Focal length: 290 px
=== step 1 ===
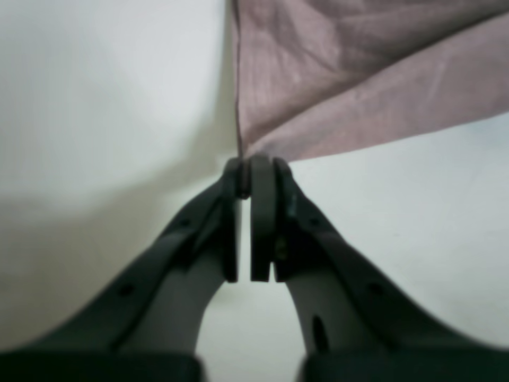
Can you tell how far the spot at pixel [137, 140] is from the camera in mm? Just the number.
226

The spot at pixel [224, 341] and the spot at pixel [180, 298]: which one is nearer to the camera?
spot at pixel [180, 298]

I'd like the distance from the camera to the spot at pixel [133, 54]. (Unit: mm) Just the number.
223

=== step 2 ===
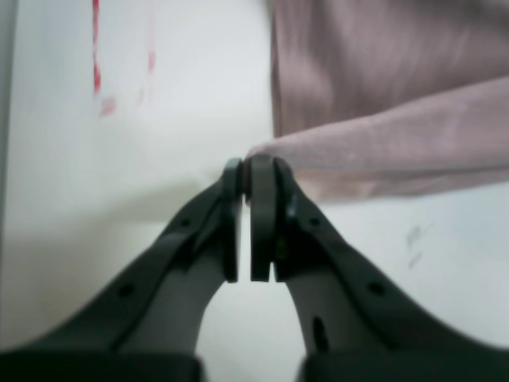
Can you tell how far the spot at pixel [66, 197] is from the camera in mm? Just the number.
328

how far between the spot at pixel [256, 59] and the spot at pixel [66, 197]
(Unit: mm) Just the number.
260

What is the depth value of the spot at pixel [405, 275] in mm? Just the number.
204

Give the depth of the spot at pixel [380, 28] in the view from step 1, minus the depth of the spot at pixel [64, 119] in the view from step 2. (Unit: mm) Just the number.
-200

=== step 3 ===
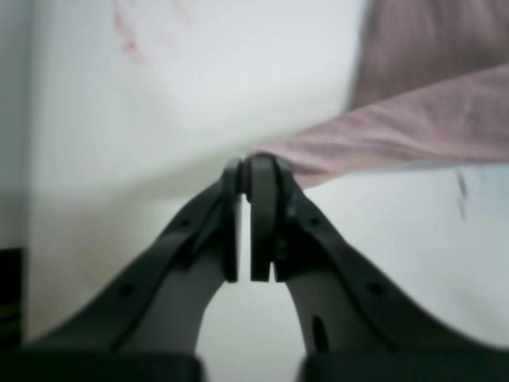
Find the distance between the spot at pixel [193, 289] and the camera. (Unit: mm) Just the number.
84

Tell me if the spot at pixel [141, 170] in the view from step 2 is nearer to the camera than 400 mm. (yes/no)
Yes.

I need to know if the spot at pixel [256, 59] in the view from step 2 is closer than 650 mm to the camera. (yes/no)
Yes.

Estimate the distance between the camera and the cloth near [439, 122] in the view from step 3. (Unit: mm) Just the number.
181

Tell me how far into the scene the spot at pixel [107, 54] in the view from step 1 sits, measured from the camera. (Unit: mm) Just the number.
231

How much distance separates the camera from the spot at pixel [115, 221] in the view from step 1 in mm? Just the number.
239

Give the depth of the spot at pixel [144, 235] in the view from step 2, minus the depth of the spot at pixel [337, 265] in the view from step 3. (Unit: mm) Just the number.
217

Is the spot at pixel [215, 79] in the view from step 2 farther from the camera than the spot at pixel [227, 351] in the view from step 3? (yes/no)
Yes.

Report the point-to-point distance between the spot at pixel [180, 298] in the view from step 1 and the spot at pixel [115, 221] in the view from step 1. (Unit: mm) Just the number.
191

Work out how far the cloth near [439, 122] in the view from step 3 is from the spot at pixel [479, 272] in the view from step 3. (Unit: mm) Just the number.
95

